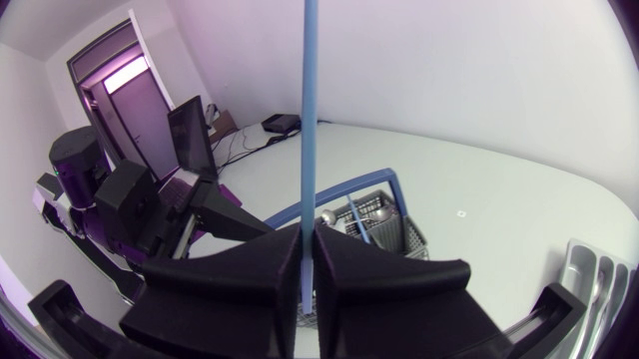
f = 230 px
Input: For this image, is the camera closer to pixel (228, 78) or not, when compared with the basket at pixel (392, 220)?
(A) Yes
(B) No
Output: B
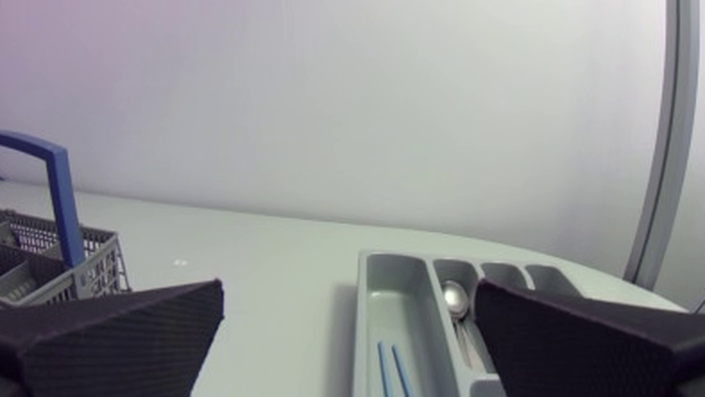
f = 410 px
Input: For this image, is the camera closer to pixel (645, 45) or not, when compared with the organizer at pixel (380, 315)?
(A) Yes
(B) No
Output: B
